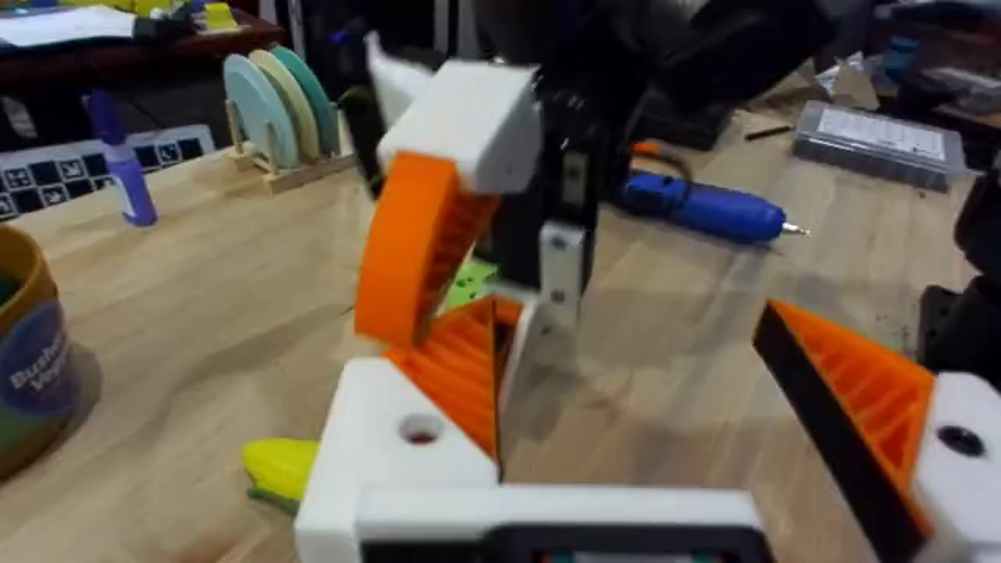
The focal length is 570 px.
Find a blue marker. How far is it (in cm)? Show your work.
Pixel: (119, 155)
Edge pixels: (96, 89), (144, 225)
Size in pixels = √((144 - 96)² + (225 - 89)²) = 144 px
Actual size ≈ 11.8 cm
Distance = focal length · actual size / size in pixels = 570 · 11.8 / 144 = 46.7 cm
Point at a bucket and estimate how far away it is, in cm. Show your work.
Pixel: (39, 391)
Edge pixels: (39, 249), (39, 454)
Size in pixels = 454 - 249 = 205 px
Actual size ≈ 11.5 cm
Distance = focal length · actual size / size in pixels = 570 · 11.5 / 205 = 32.0 cm
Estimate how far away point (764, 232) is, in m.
0.55
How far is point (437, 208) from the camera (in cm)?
15.7
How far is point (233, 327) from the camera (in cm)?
41.8
